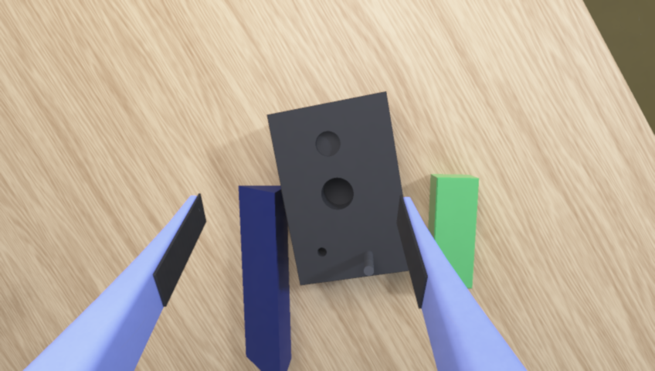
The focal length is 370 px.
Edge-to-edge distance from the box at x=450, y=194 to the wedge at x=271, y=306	10.6 cm
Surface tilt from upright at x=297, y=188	90°
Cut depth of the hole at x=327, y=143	0.5 cm
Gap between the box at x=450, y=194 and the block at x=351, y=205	1.5 cm
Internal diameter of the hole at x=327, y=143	1.6 cm
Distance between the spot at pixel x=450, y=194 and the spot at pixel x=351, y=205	6.9 cm
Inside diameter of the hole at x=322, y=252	0.6 cm
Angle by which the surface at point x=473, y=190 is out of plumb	89°
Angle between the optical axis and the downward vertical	9°
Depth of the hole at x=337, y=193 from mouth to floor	1.9 cm
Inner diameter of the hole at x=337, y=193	2.1 cm
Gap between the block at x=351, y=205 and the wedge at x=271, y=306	0.7 cm
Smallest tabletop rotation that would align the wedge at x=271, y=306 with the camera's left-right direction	89°
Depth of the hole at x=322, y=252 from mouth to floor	1.0 cm
